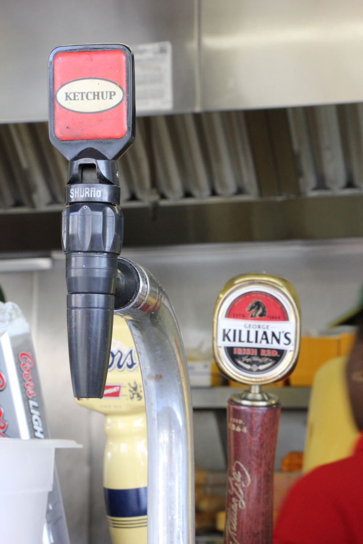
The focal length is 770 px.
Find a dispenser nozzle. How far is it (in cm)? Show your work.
Location: (92, 193)
Endpoints: (89, 394), (92, 46)
Size in pixels = √((92 - 89)² + (394 - 46)²) = 348 px
Real size ≈ 20.1 cm
Depth = focal length × real size / size in pixels = 770 × 20.1 / 348 = 44.5 cm
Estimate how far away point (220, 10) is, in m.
0.922
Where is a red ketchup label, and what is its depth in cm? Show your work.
Location: (90, 95)
Endpoints: (89, 139), (92, 52)
Size in pixels = √((92 - 89)² + (139 - 52)²) = 87 px
Real size ≈ 5.1 cm
Depth = focal length × real size / size in pixels = 770 × 5.1 / 87 = 45.1 cm
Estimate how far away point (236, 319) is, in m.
0.667
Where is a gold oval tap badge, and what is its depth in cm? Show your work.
Location: (257, 328)
Endpoints: (252, 384), (260, 274)
Size in pixels = √((260 - 252)² + (384 - 274)²) = 110 px
Real size ≈ 9.5 cm
Depth = focal length × real size / size in pixels = 770 × 9.5 / 110 = 66.5 cm
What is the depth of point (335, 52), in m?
0.896
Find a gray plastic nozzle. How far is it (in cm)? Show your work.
Location: (91, 281)
Endpoints: (88, 395), (94, 183)
Size in pixels = √((94 - 88)² + (395 - 183)²) = 212 px
Real size ≈ 12.0 cm
Depth = focal length × real size / size in pixels = 770 × 12.0 / 212 = 43.6 cm
